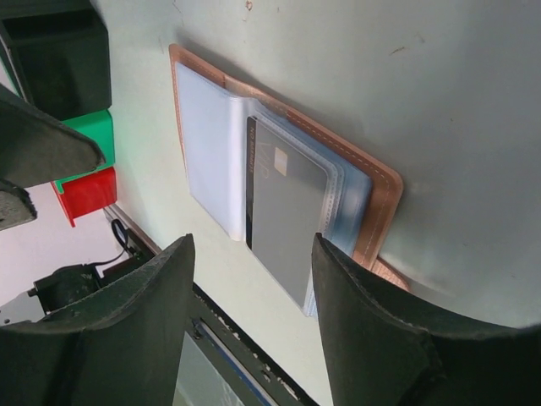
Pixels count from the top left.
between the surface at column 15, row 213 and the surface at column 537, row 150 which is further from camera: the surface at column 15, row 213
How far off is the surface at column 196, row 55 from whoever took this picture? 0.202 m
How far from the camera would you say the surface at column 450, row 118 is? 0.103 m
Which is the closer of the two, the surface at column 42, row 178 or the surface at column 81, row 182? the surface at column 42, row 178
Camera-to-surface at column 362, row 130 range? 0.129 m
